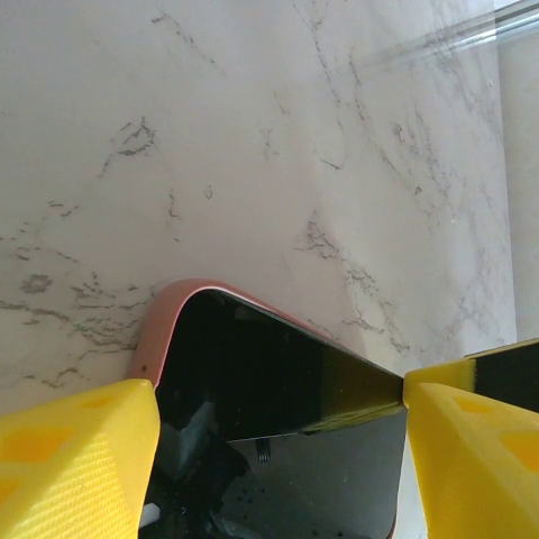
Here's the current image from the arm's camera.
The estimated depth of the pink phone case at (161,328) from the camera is 10.4 centimeters.
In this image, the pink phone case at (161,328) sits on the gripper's left.
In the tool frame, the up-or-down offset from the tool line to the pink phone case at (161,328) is 0.9 centimeters up.
